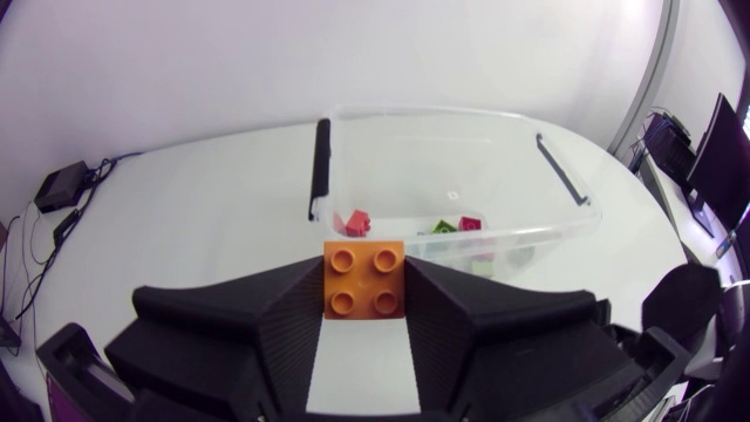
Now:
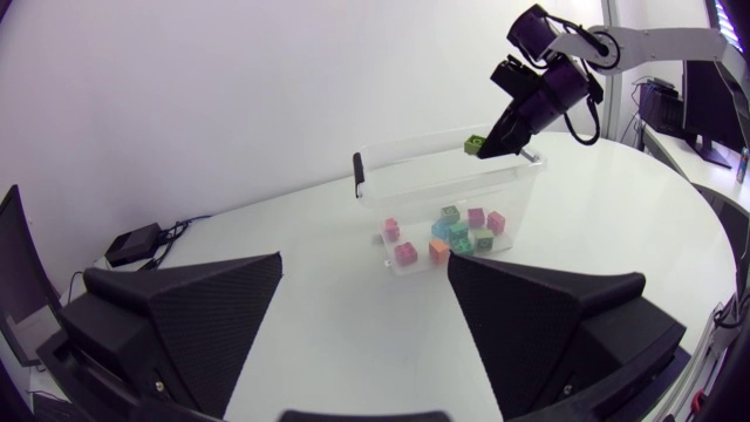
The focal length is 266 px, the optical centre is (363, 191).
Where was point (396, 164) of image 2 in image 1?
[381, 140]
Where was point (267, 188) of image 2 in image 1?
[208, 124]
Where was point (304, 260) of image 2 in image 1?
[233, 248]
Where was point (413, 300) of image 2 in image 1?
[370, 343]
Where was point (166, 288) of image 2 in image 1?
on the gripper
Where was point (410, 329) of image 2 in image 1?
[362, 385]
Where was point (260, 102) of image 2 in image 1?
[211, 14]
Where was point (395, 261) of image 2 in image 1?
hidden
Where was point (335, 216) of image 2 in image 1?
[283, 182]
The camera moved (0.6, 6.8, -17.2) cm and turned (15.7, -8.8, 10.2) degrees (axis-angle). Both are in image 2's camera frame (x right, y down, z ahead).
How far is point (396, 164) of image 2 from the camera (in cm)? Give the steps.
Same point in image 1: (381, 140)
Lens distortion: small
Without the rotation = (381, 140) rotated by (-15.7, 8.8, -10.2) degrees = (419, 207)
Disparity in y = 207 - 164 = 43 px
Pixels from centre = 207 - 191 = 16 px
Depth = (focal length * move down - pixels from centre * move ahead) / disparity = (266 * 6.8 - 16 * (-17.2)) / 43 = (1808.8 - (-275.2)) / 43 = 2084 / 43 = 48.5 cm
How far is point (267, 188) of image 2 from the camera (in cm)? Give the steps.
Same point in image 1: (208, 124)
Lens distortion: too large to triangulate
Depth: about 75.9 cm
